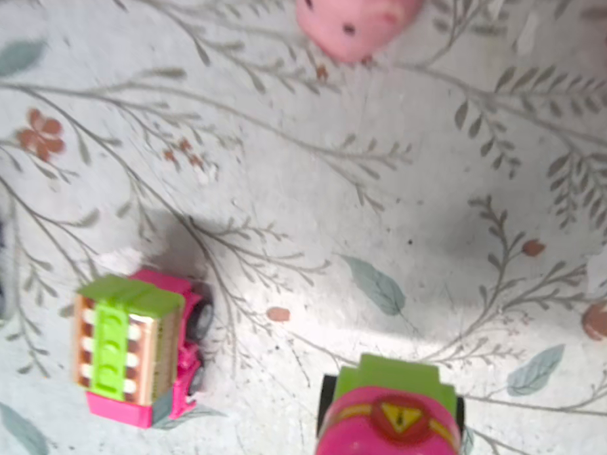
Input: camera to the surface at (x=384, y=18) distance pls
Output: 10.6 cm.
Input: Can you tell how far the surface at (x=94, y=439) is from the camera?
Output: 18.8 cm.
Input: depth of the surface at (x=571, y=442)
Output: 13.7 cm.
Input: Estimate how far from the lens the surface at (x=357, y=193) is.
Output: 13.9 cm.
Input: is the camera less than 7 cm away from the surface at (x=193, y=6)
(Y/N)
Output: N.
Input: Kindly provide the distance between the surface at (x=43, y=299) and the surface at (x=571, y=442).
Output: 19.5 cm.
